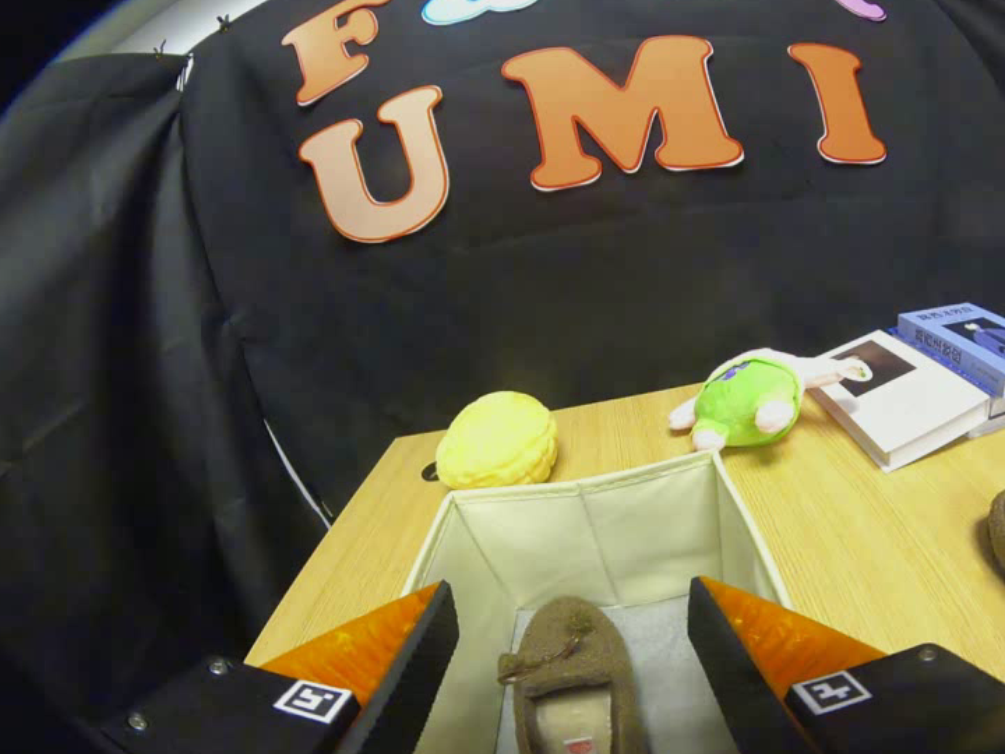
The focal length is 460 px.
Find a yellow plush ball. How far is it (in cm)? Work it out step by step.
Location: (497, 439)
Opposite edges: (439, 445), (557, 433)
Span in pixels = √((557 − 439)² + (445 − 433)²) = 119 px
Real span ≈ 14.4 cm
Distance = focal length × real span / span in pixels = 460 × 14.4 / 119 = 55.7 cm
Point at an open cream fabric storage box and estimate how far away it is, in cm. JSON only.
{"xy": [586, 528], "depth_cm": 31.4}
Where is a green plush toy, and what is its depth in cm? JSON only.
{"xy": [757, 400], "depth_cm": 45.7}
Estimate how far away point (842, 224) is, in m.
0.646
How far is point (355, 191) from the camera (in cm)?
67.4
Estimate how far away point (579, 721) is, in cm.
24.2
